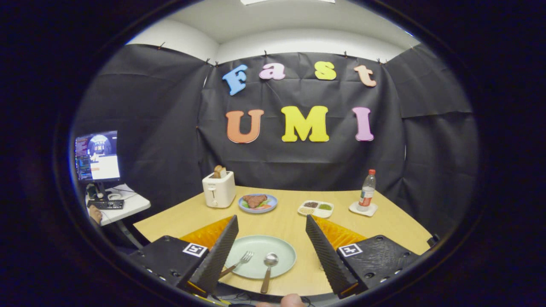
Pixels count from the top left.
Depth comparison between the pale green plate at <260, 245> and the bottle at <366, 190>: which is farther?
the bottle
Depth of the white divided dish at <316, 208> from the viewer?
58.2cm
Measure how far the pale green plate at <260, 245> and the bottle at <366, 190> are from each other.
49.6cm
